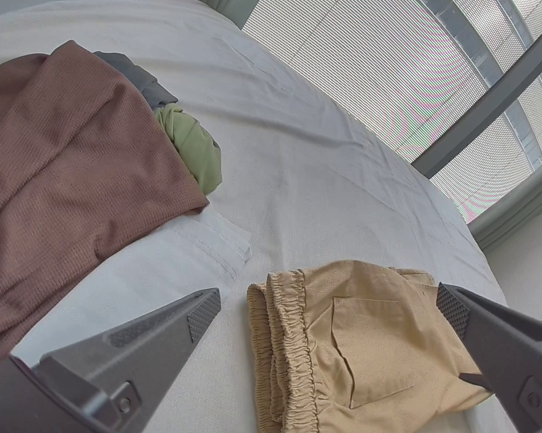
The camera sees the spot at x=388, y=291 at a depth of 301 mm.
The camera sees the spot at x=177, y=253 at a depth of 194 mm.
The camera sees the spot at x=247, y=259 at a depth of 267 mm.
The camera sees the spot at x=511, y=129 at a depth of 896 mm.
The camera sees the spot at x=206, y=30 at a depth of 594 mm.
The camera sees the spot at x=372, y=4 at a depth of 719 mm.
Looking through the camera, the spot at x=390, y=64 is about 909 mm away.
